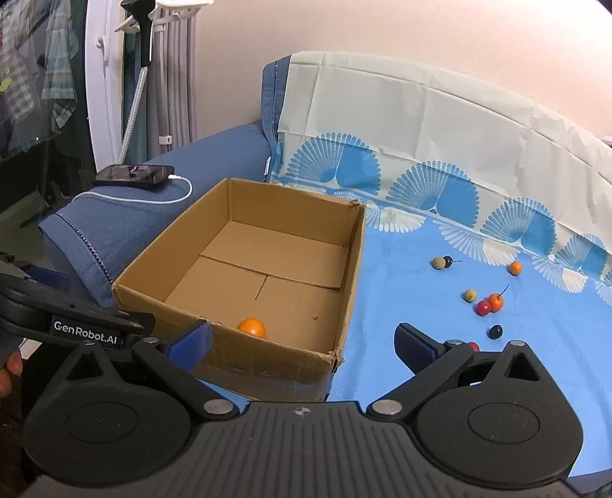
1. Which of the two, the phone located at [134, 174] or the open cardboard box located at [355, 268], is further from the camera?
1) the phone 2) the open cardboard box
1
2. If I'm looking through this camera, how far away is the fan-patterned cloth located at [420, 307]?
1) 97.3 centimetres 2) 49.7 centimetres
2
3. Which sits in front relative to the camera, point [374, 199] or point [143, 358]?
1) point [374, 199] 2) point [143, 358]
2
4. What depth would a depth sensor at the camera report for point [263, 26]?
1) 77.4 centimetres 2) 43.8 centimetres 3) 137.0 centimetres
1
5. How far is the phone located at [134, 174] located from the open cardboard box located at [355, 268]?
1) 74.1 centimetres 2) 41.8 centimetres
2
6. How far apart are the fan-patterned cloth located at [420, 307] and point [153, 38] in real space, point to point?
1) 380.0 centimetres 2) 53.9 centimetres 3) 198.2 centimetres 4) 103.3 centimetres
4
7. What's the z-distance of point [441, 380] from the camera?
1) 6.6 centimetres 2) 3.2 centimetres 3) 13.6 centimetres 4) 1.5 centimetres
1
